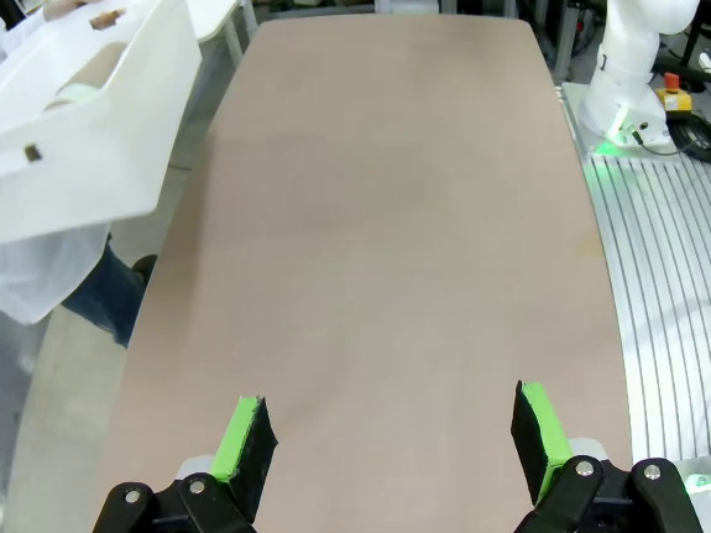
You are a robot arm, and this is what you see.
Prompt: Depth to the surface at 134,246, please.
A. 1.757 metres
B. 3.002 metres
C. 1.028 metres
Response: A

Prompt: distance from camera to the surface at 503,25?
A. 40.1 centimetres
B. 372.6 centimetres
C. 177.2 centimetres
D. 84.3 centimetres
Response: D

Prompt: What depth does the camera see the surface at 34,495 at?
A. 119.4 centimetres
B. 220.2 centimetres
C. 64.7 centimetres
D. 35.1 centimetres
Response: A

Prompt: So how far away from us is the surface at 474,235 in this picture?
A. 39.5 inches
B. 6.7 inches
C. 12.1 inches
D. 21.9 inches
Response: D

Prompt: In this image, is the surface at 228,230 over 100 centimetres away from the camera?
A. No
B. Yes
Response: A

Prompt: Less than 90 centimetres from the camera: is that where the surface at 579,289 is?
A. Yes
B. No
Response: A

